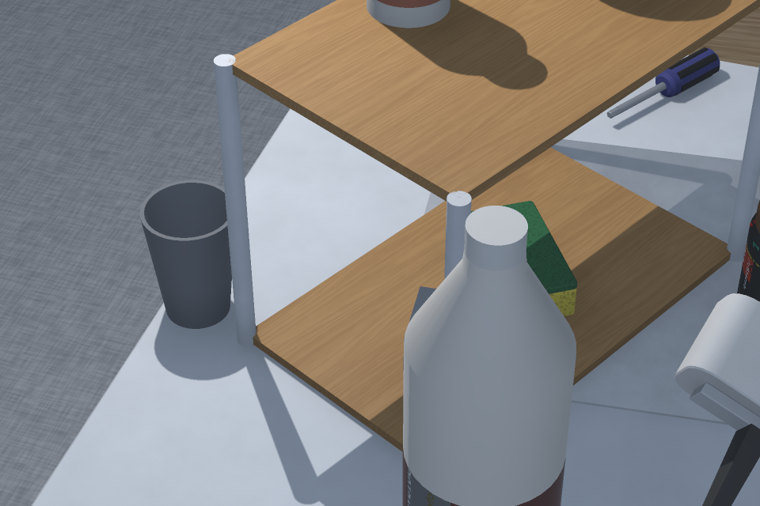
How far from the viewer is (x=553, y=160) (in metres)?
1.310

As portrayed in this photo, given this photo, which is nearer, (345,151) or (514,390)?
(514,390)

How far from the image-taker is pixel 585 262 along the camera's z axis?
3.988 ft

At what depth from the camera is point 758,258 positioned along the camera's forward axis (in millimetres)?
1115

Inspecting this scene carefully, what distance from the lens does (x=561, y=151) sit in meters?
1.332

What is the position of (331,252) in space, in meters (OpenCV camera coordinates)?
(-0.037, 0.000, 1.240)

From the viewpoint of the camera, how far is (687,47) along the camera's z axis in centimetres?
101.7

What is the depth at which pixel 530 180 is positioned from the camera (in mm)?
1291

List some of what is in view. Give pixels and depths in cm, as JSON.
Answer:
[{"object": "bottle", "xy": [488, 379], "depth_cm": 79.2}, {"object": "screwdriver", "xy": [677, 78], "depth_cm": 137.7}]

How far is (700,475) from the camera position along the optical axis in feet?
3.502

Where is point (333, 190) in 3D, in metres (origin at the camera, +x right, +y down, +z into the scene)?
(-0.037, -0.050, 1.297)

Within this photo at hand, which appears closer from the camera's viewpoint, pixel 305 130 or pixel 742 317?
pixel 742 317

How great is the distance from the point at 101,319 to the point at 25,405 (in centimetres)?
20.8

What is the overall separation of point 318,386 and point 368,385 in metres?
0.035

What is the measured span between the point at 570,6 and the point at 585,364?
0.826ft

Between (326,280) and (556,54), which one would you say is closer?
(556,54)

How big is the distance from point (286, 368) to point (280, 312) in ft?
0.165

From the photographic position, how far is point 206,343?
1.164 m
